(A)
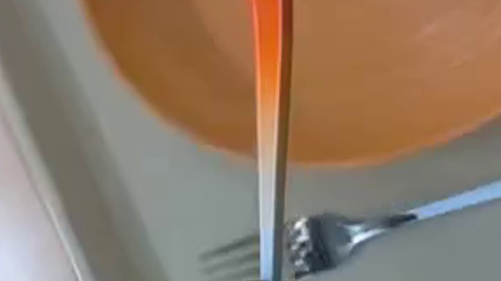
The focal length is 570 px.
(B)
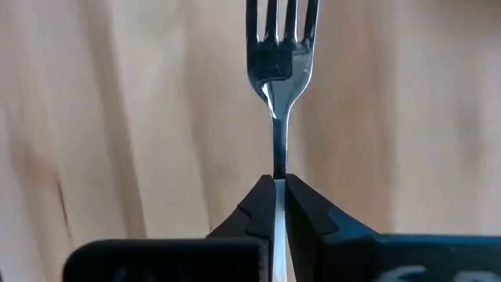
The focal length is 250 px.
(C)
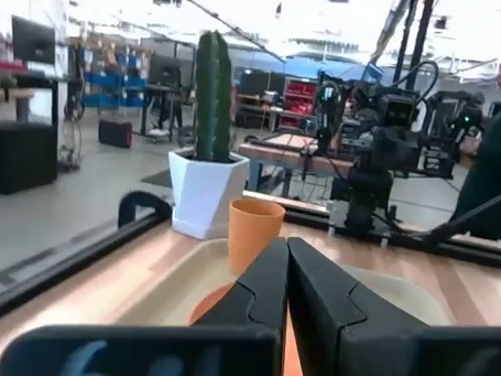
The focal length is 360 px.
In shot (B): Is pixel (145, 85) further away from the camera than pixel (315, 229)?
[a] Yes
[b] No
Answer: [a] Yes
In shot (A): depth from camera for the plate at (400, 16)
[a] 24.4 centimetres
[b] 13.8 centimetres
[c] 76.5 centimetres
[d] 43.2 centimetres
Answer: [a] 24.4 centimetres
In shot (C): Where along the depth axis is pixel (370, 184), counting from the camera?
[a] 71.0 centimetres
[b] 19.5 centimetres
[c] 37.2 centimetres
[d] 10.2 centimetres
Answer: [a] 71.0 centimetres
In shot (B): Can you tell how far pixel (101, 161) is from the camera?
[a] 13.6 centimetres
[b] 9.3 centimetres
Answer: [a] 13.6 centimetres
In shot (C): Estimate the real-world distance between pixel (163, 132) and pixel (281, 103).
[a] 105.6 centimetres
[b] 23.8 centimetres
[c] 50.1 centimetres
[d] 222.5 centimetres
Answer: [d] 222.5 centimetres
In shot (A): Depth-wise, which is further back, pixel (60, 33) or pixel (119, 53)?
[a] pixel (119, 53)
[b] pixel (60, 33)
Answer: [b] pixel (60, 33)
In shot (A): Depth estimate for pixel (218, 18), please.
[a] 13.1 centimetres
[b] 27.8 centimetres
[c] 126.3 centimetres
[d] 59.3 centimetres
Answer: [b] 27.8 centimetres
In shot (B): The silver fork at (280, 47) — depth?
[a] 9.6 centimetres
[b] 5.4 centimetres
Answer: [a] 9.6 centimetres
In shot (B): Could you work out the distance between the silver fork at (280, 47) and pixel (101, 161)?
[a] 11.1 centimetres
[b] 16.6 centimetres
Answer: [a] 11.1 centimetres
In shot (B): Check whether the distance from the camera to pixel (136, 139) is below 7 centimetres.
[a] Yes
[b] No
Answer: [b] No
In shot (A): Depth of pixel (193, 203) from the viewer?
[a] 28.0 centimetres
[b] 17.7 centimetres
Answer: [a] 28.0 centimetres
